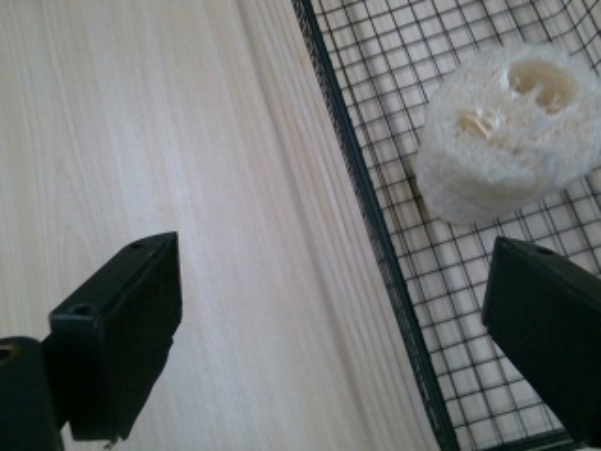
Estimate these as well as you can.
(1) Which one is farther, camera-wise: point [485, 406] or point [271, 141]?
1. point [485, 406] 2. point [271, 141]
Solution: 2
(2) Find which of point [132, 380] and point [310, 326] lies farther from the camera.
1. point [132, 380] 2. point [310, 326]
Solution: 2
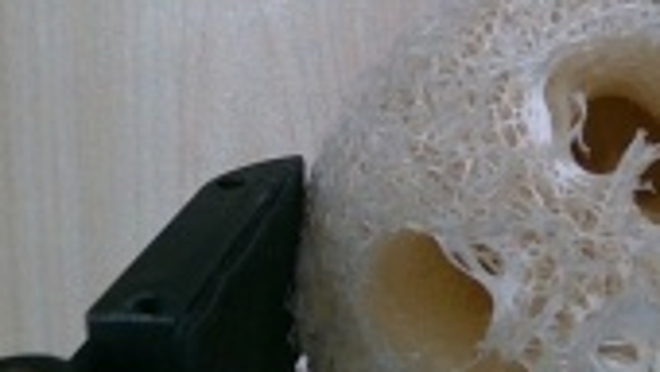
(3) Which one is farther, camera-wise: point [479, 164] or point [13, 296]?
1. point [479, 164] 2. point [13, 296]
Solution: 2
